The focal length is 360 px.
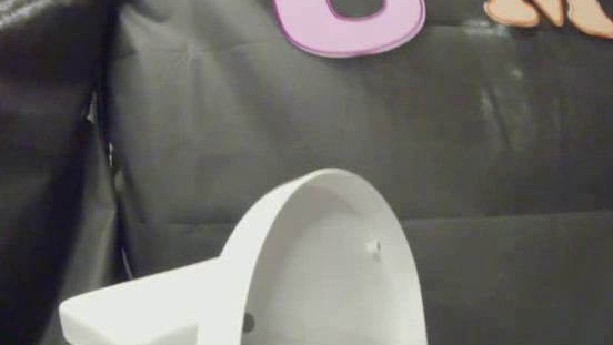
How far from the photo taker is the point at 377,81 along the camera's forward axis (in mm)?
579

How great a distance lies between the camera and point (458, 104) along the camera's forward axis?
54.5 centimetres

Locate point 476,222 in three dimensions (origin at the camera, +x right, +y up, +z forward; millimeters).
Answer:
(276, -80, 534)

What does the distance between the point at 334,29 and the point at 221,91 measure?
0.239 m

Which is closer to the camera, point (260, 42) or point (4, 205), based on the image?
point (4, 205)

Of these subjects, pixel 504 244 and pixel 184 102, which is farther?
pixel 184 102

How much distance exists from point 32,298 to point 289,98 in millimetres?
547

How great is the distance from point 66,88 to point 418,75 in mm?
579

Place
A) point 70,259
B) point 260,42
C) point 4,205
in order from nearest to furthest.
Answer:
point 4,205 < point 70,259 < point 260,42

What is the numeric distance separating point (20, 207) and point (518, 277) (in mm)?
781

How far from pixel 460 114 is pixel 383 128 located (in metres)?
0.130

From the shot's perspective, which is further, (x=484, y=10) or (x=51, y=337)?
(x=484, y=10)

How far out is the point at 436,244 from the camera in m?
0.546

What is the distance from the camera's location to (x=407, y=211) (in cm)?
56.2

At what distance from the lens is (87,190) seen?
1.819 feet

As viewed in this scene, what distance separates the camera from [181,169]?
0.631 meters

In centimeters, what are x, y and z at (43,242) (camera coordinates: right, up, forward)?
(-38.3, -10.7, 42.5)

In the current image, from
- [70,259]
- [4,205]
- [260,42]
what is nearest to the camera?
[4,205]

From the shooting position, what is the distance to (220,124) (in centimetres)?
62.9

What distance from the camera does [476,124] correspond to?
1.765 ft

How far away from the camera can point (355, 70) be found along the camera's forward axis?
0.588 meters

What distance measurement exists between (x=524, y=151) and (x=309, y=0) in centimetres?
46.3

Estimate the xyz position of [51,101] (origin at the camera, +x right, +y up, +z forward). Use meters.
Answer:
(-0.394, 0.149, 0.470)
